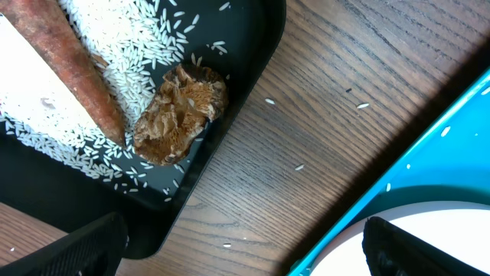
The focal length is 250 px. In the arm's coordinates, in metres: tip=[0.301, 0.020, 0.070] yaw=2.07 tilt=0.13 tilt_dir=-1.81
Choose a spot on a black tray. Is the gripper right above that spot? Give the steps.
Black tray: pixel (48, 190)
Going straight down, the gripper lands at: (255, 147)
Error right in the image ≈ -0.144 m
Error up in the image ≈ -0.032 m
Image right, in the arm's axes = (cos(yaw), sin(yaw)) = (cos(2.07), sin(2.07)) = (-0.479, 0.878)
Image up, in the arm's axes = (-sin(yaw), cos(yaw)) = (-0.878, -0.479)
Move = error right × image right + error up × image up = -0.144 × (-0.479, 0.878) + (-0.032) × (-0.878, -0.479) = (0.097, -0.111) m
New position = tip + move = (0.301, 0.020) + (0.097, -0.111) = (0.398, -0.091) m
Distance to move = √(0.097² + (-0.111)²) = 0.147 m
Lined up (within 0.02 m)? 0.147 ≥ 0.02, so no
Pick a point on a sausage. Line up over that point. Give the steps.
Sausage: pixel (36, 18)
Going straight down, the gripper lands at: (255, 147)
Error right in the image ≈ -0.113 m
Error up in the image ≈ 0.077 m
Image right, in the arm's axes = (cos(yaw), sin(yaw)) = (cos(2.07), sin(2.07)) = (-0.479, 0.878)
Image up, in the arm's axes = (-sin(yaw), cos(yaw)) = (-0.878, -0.479)
Move = error right × image right + error up × image up = -0.113 × (-0.479, 0.878) + 0.077 × (-0.878, -0.479) = (-0.013, -0.136) m
New position = tip + move = (0.301, 0.020) + (-0.013, -0.136) = (0.288, -0.116) m
Distance to move = √((-0.013)² + (-0.136)²) = 0.137 m
Lined up before moving (within 0.02 m)? 0.137 ≥ 0.02, so no
